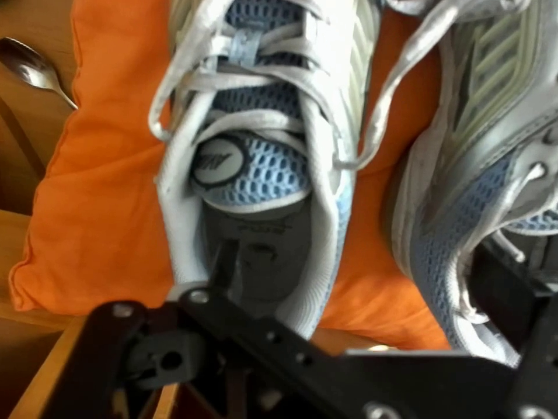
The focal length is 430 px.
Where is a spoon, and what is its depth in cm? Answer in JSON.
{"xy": [22, 60], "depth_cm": 43.6}
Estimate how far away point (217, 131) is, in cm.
14.1
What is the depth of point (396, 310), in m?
0.291
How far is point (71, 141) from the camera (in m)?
0.265
